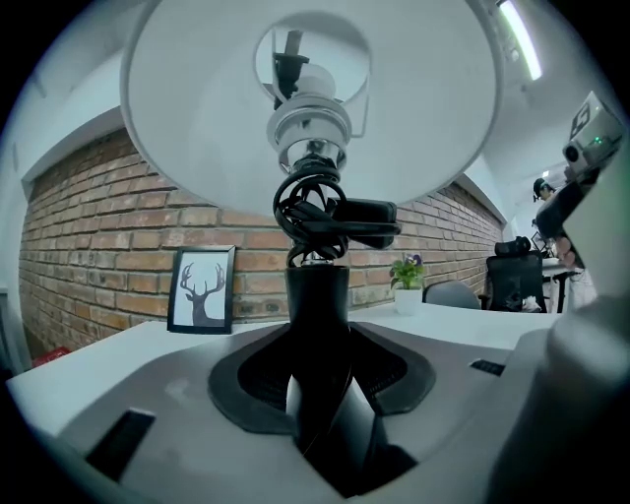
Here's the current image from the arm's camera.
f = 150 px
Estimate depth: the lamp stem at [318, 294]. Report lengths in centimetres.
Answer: 8.2 cm
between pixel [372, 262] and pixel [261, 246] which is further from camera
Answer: pixel [372, 262]
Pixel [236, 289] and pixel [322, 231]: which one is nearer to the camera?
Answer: pixel [322, 231]
